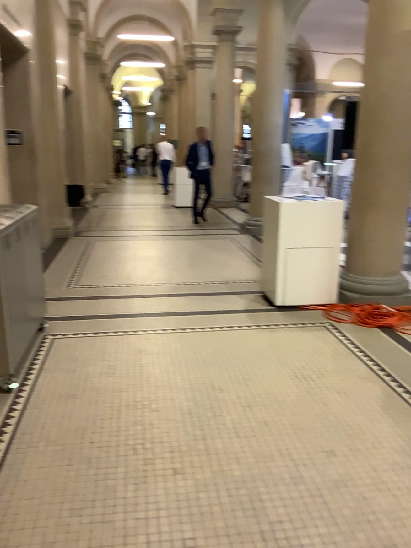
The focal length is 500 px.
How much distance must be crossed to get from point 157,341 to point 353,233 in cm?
218

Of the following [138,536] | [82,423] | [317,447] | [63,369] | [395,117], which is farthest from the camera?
[395,117]

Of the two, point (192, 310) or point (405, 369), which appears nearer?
point (405, 369)

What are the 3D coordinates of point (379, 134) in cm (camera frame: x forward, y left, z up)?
(445, -154, 124)

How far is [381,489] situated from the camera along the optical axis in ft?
7.22

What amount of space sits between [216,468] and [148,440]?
1.35ft

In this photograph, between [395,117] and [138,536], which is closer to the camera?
[138,536]

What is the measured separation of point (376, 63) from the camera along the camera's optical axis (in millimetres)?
4357

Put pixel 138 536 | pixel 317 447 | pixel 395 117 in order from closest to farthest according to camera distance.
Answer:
pixel 138 536, pixel 317 447, pixel 395 117

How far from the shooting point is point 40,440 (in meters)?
2.54

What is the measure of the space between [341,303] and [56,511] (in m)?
3.40

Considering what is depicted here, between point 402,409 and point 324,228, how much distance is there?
211cm

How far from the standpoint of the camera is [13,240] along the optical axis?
11.2 feet

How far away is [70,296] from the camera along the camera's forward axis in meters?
4.83

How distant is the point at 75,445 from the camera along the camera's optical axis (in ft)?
8.20

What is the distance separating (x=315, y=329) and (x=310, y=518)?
2227mm

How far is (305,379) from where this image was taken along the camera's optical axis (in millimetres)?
3248

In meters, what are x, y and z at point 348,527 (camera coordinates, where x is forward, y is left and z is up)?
(1.98, -0.57, -1.01)

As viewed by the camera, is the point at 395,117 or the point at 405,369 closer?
the point at 405,369

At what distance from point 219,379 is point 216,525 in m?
1.31

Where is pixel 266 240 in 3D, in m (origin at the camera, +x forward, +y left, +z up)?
(4.89, -0.59, 0.33)

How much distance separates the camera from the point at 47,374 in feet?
10.7

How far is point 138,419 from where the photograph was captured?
9.02 ft
